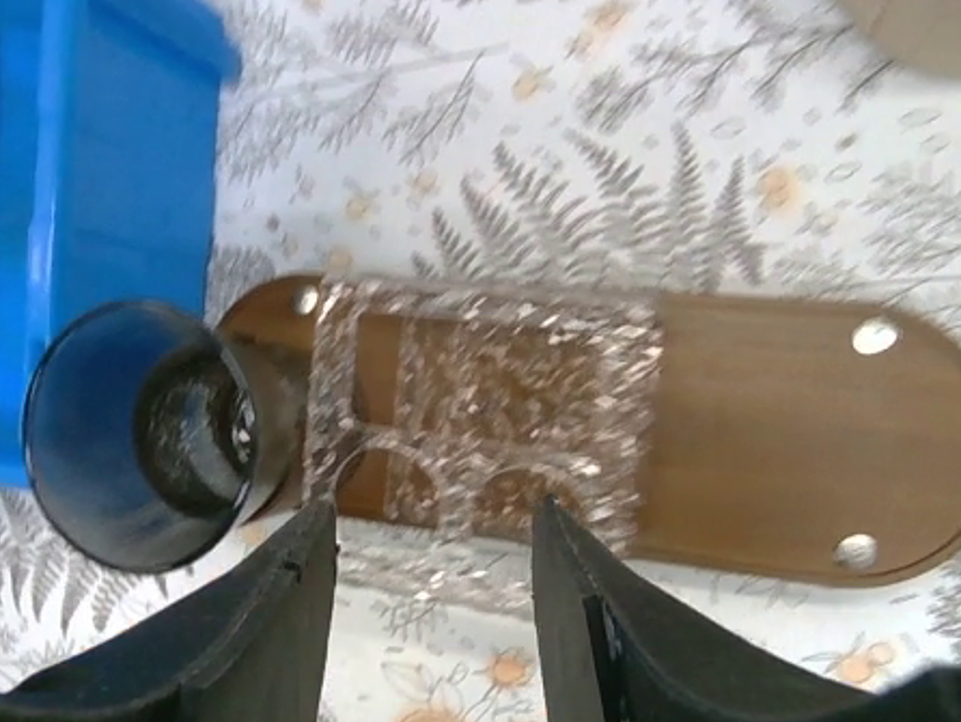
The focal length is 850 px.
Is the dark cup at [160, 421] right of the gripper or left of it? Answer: left
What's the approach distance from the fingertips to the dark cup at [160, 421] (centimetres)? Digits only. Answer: 11.3
